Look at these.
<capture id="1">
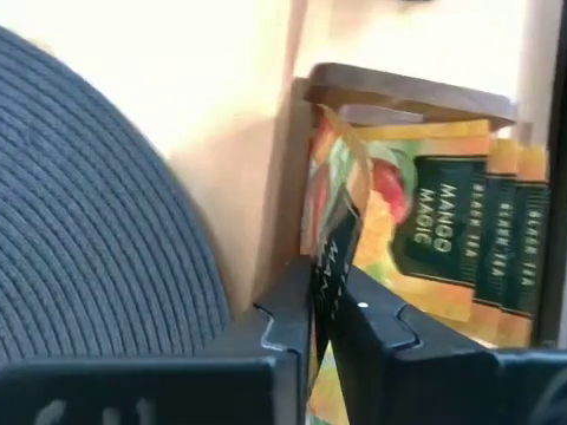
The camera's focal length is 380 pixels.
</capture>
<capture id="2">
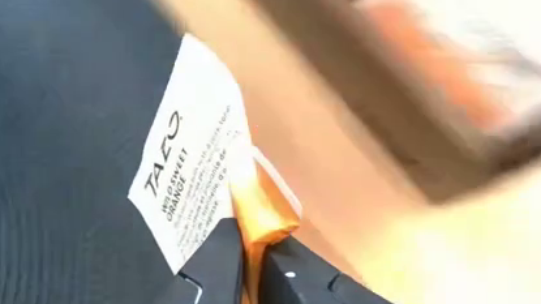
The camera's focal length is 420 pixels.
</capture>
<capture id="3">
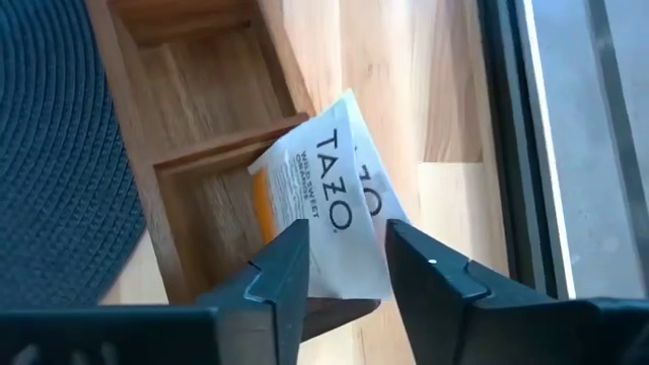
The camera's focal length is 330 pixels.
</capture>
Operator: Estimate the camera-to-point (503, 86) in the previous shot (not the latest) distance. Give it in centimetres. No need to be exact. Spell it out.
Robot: eighteen centimetres
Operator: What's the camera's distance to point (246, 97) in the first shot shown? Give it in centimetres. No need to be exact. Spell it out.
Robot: eighteen centimetres
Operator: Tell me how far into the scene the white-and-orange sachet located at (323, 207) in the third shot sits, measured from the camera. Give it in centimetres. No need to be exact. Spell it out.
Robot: twelve centimetres
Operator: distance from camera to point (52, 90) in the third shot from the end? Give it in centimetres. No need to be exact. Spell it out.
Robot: sixteen centimetres
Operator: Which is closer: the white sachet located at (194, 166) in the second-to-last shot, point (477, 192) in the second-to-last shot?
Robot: the white sachet located at (194, 166) in the second-to-last shot
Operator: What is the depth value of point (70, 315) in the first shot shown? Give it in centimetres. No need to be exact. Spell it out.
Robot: sixteen centimetres
